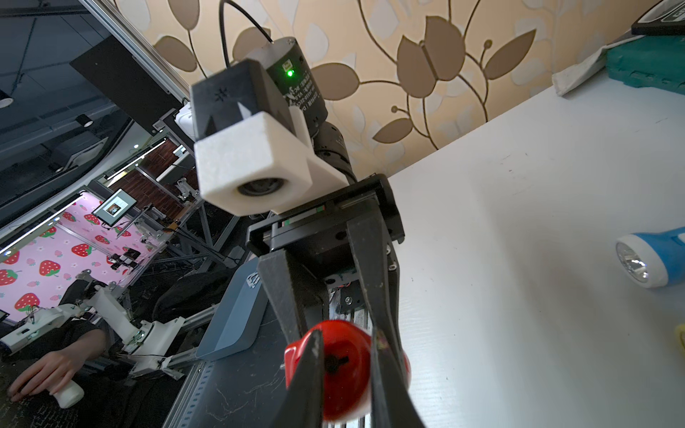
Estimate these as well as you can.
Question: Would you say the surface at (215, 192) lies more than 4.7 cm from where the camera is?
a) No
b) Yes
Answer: b

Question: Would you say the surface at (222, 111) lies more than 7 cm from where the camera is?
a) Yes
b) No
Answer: a

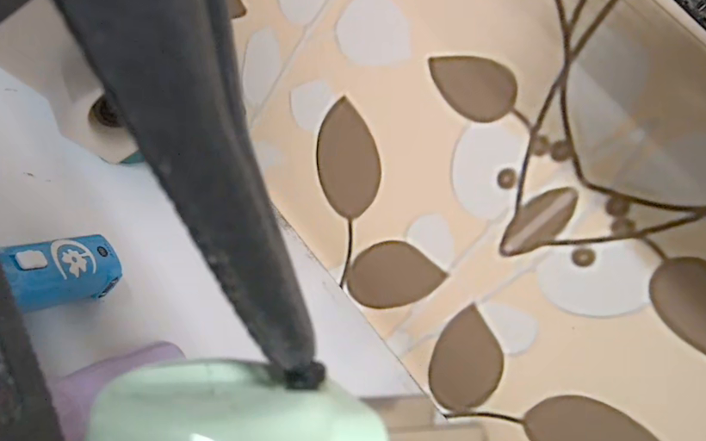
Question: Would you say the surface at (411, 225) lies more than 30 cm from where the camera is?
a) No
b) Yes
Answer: b

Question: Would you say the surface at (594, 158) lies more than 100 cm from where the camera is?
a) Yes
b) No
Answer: b

